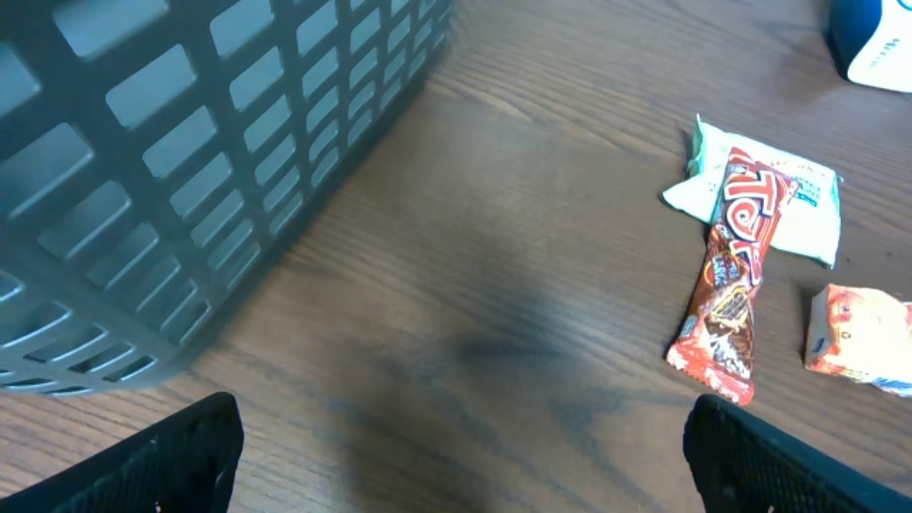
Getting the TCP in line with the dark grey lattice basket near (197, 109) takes 0.083 m to the left and 0.050 m up.
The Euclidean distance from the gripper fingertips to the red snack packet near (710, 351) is 0.235 m.
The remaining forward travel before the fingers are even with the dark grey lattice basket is 0.080 m.
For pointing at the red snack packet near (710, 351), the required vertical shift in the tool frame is down.
